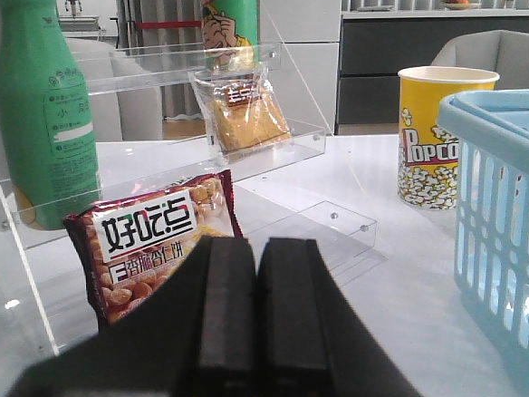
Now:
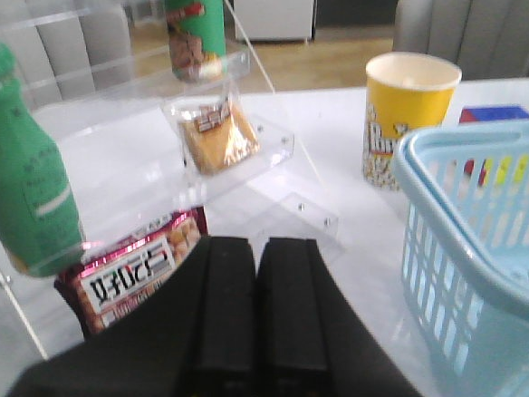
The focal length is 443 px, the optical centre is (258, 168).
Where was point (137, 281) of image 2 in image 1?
[153, 234]
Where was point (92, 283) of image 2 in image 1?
[105, 222]
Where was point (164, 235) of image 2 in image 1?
[187, 189]
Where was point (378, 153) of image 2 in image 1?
[416, 165]
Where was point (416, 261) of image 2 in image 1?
[472, 239]
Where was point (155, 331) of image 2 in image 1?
on the gripper
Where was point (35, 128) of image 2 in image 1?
[65, 46]
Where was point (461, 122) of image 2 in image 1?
hidden
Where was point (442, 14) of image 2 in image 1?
hidden
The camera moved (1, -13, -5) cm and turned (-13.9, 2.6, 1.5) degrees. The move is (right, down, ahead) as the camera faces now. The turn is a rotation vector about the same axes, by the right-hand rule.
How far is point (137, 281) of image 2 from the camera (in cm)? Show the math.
In image 1: (153, 234)
Lens distortion: small
Without the rotation = (153, 234) rotated by (13.9, -2.6, -1.5) degrees = (133, 129)
Shift in y = 129 - 281 = -152 px
Pixels from centre = 129 - 168 = -39 px
Depth = (focal length × move down - pixels from centre × move ahead) / shift = (443 × (-13) - (-39) × (-5)) / (-152) = (-5759 - 195) / (-152) = -5954 / (-152) = 39.2 cm
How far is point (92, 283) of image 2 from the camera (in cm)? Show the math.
In image 1: (105, 222)
Lens distortion: small
Without the rotation = (105, 222) rotated by (13.9, -2.6, -1.5) degrees = (82, 118)
Shift in y = 118 - 283 = -165 px
Pixels from centre = 118 - 168 = -50 px
Depth = (focal length × move down - pixels from centre × move ahead) / shift = (443 × (-13) - (-50) × (-5)) / (-165) = (-5759 - 250) / (-165) = -6009 / (-165) = 36.4 cm
